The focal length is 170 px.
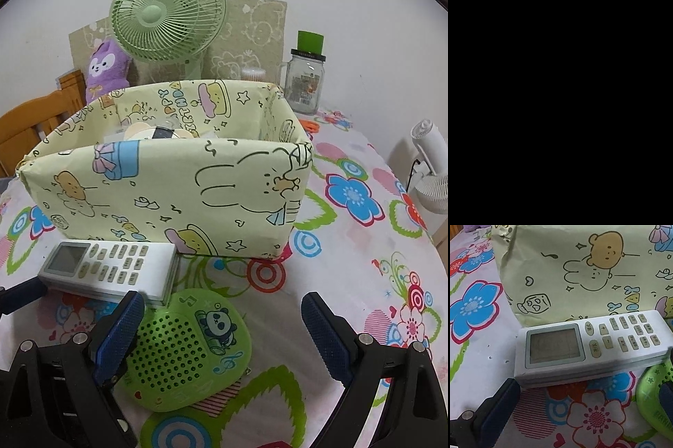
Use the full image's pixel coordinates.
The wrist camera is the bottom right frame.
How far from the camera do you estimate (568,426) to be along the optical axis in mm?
104

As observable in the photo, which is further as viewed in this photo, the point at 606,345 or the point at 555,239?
the point at 606,345

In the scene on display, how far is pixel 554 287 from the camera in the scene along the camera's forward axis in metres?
0.10

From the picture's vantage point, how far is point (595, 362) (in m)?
0.10

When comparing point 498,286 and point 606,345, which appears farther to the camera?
point 498,286

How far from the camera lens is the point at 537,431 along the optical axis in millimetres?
104

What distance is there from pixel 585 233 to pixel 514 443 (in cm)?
13.7

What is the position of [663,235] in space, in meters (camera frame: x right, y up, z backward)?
(0.055, 0.057, -0.068)

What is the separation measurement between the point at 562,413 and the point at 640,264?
0.366 ft

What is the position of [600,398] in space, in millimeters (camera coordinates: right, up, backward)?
(27, -45, -114)

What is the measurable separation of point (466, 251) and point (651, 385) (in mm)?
383

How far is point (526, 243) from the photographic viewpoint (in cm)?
7.3

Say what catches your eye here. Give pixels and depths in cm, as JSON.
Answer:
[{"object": "white remote", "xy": [592, 346], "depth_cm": 10.8}, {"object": "flowered tablecloth", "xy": [450, 360], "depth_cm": 14.0}]

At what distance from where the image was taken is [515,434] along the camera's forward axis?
4.05 inches

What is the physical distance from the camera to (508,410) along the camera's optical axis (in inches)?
3.70

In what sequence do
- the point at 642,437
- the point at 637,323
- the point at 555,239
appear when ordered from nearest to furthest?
the point at 555,239, the point at 642,437, the point at 637,323

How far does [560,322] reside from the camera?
0.435 ft

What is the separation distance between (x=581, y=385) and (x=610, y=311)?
61 millimetres
